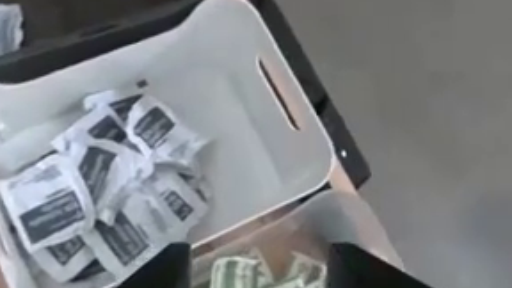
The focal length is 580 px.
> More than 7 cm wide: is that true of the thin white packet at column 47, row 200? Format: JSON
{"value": false}
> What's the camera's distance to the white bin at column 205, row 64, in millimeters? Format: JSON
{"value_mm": 418}
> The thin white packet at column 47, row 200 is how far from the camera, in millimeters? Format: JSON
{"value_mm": 350}
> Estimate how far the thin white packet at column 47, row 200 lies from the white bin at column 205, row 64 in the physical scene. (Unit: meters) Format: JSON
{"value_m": 0.150}
